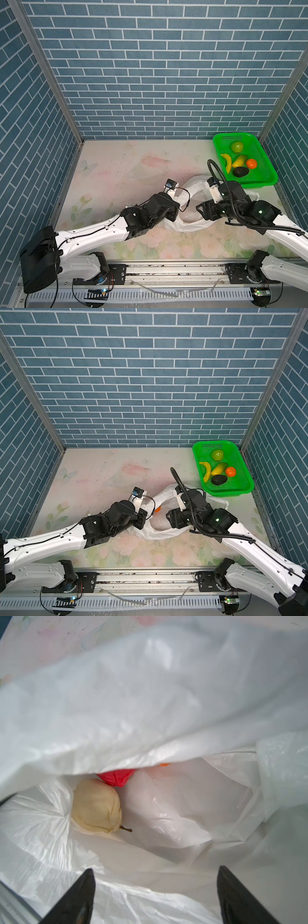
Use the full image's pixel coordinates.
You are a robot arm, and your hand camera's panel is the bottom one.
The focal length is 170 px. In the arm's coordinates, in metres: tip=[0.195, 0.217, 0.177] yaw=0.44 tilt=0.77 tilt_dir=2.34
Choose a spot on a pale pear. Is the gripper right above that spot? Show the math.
Pale pear: pixel (96, 806)
Going straight down, the gripper lands at: (186, 843)
Error right in the picture ≈ -0.108 m
Error up in the picture ≈ 0.047 m
Picture right, in the arm's axes = (cos(yaw), sin(yaw)) = (cos(0.44), sin(0.44)) = (0.905, 0.426)
Picture up, in the arm's axes = (-sin(yaw), cos(yaw)) = (-0.426, 0.905)
Move = error right × picture right + error up × picture up = -0.108 × (0.905, 0.426) + 0.047 × (-0.426, 0.905) = (-0.118, -0.003) m
Goal = tip + move = (0.195, 0.217) + (-0.118, -0.003) = (0.077, 0.214) m
Distance to move = √((-0.118)² + (-0.003)²) = 0.118 m
Lined up (within 0.02 m)? 0.118 ≥ 0.02, so no
